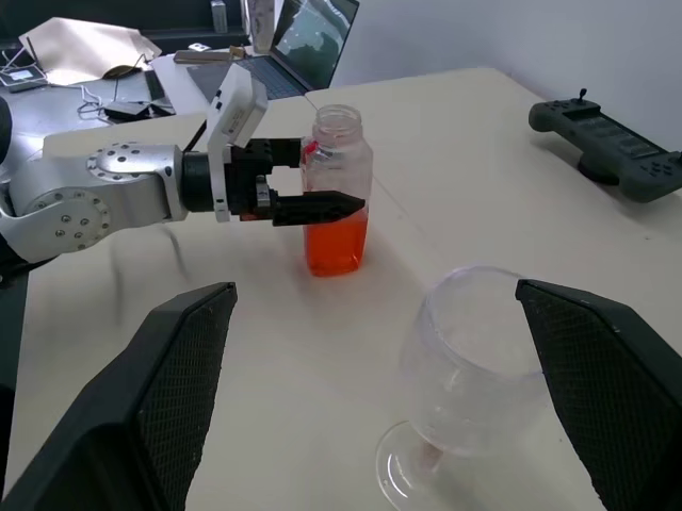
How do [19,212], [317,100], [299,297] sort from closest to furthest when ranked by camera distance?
[19,212], [299,297], [317,100]

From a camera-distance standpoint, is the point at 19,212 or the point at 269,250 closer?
the point at 19,212

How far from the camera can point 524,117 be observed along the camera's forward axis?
674 millimetres

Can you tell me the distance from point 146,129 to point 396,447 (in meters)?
0.531

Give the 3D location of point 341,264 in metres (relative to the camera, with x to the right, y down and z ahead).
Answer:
(0.003, 0.010, 0.412)

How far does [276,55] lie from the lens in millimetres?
1188

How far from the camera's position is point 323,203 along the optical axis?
13.57 inches

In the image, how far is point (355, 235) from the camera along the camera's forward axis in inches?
15.49

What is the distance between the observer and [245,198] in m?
0.340

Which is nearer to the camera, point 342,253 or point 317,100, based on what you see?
point 342,253

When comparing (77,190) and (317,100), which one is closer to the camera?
(77,190)

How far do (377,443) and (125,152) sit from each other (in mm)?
292

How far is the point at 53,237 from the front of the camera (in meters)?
0.302

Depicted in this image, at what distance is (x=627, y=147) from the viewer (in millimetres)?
520

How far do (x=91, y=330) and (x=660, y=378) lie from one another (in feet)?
1.269

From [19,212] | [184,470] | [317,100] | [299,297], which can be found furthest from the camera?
[317,100]

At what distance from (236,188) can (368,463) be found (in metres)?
0.226

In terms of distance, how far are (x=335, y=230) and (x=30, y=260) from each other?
237 mm

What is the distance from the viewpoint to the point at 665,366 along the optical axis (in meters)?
0.063

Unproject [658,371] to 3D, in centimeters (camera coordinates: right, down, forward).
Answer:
(4.7, 1.7, 6.2)

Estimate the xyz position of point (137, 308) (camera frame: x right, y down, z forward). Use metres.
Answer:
(-0.177, 0.048, 0.366)

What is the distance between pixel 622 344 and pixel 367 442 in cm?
25.8

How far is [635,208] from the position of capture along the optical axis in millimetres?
515
